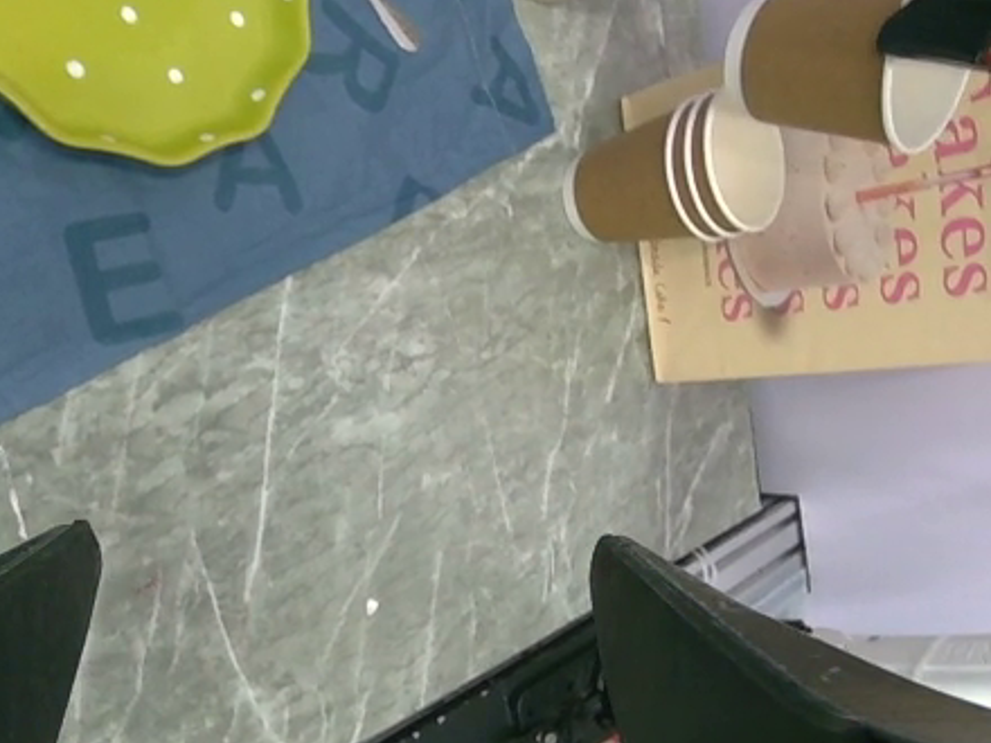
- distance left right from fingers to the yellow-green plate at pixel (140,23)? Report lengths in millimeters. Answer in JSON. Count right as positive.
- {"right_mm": -105}
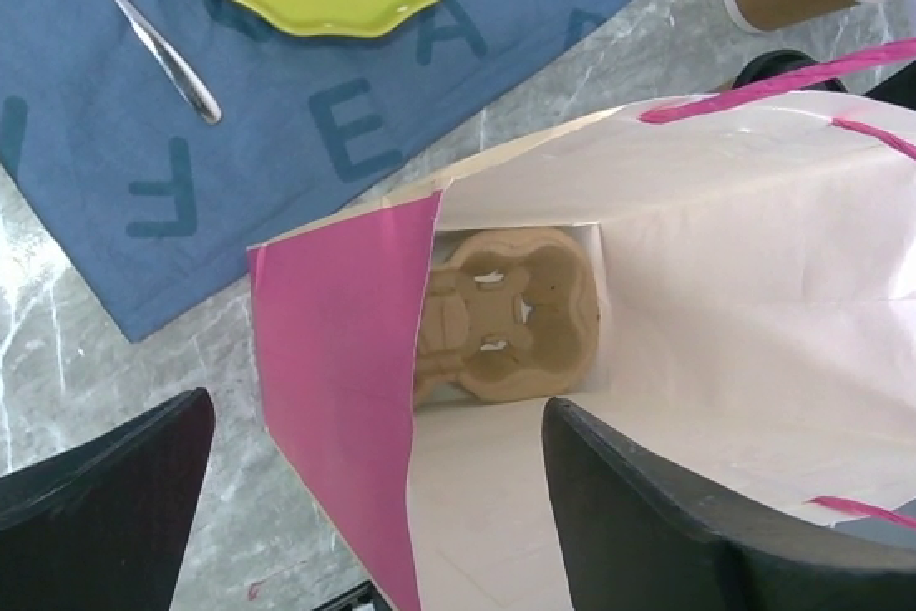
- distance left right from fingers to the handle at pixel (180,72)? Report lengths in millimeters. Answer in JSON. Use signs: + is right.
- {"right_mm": -122}
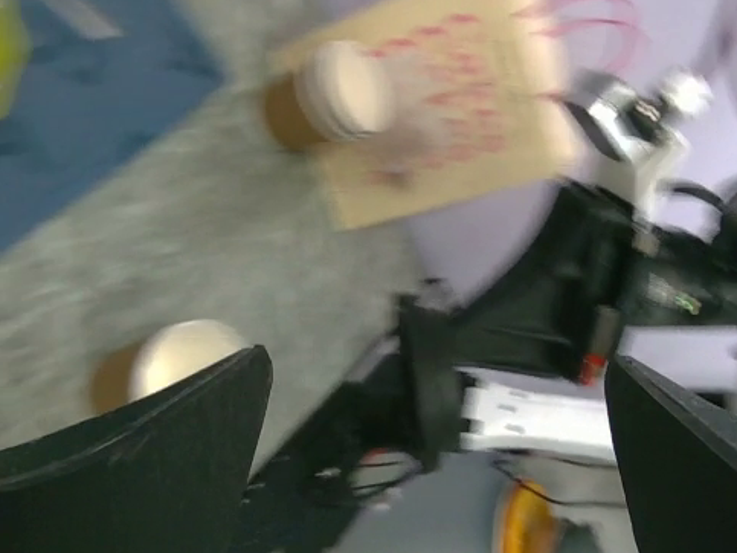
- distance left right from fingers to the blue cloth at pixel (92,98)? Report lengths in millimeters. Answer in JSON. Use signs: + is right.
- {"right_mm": -276}
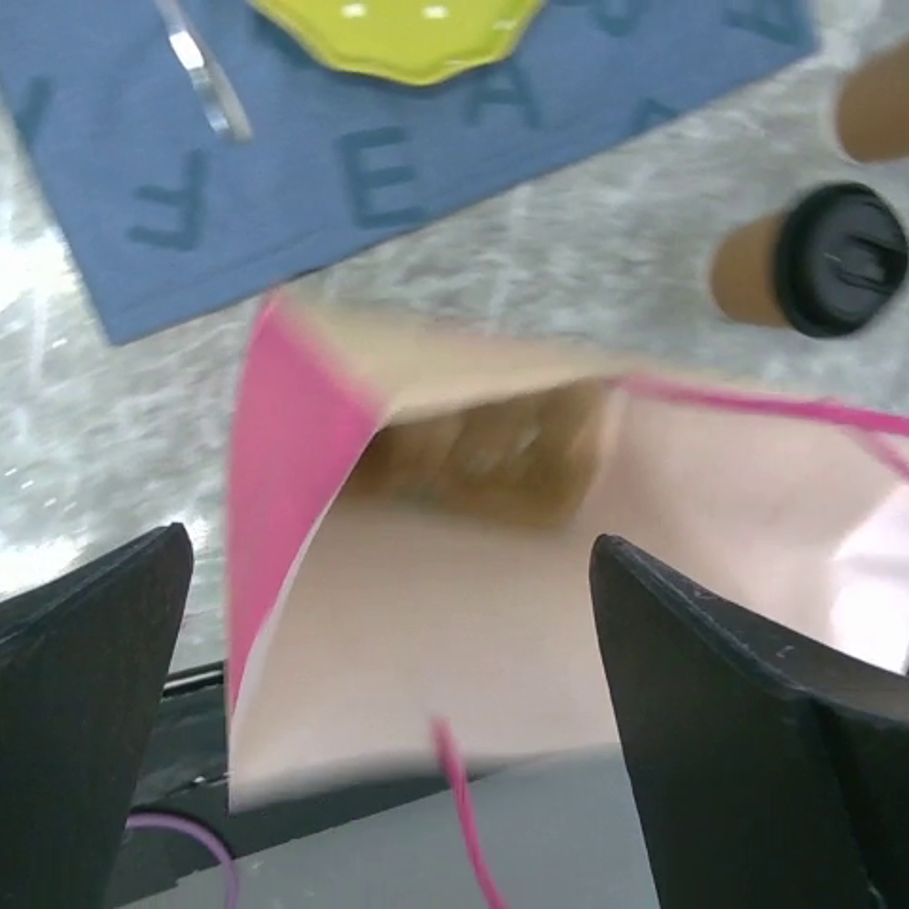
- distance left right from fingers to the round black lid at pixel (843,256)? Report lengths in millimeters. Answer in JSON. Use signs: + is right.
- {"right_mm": 243}
